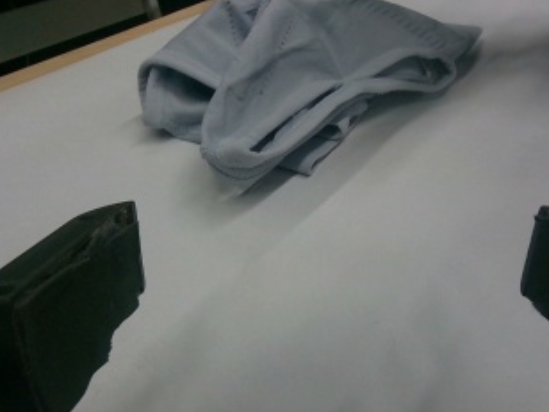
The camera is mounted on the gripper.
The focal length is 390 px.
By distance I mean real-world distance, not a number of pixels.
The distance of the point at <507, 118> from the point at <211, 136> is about 8 inches.
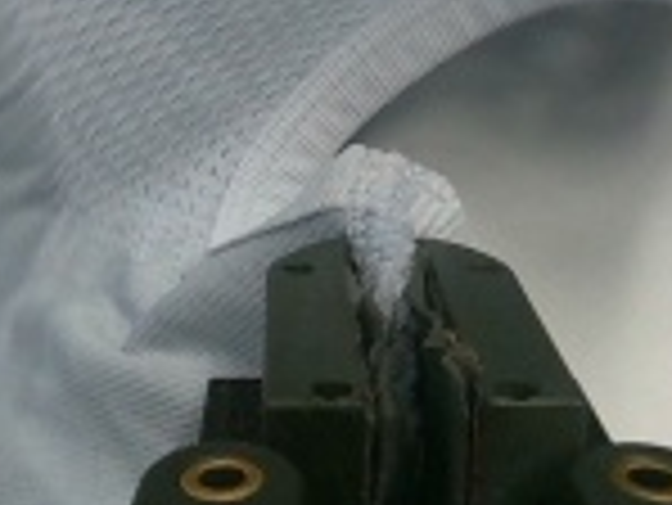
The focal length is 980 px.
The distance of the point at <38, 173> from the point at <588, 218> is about 4 inches.
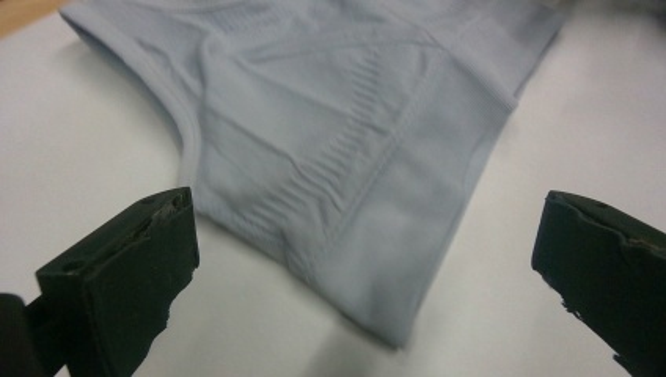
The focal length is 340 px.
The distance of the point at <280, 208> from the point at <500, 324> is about 5 inches.
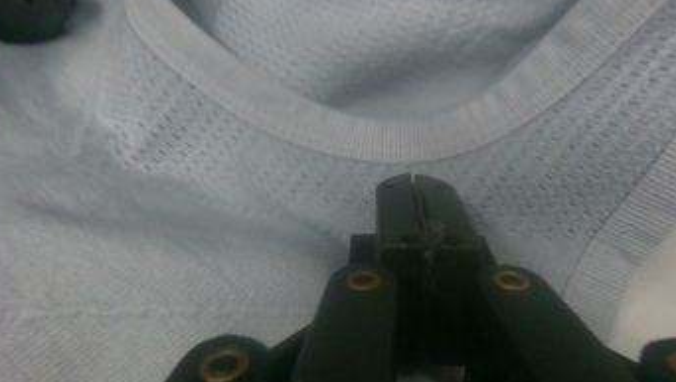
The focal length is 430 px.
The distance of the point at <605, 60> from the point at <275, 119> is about 3 inches.
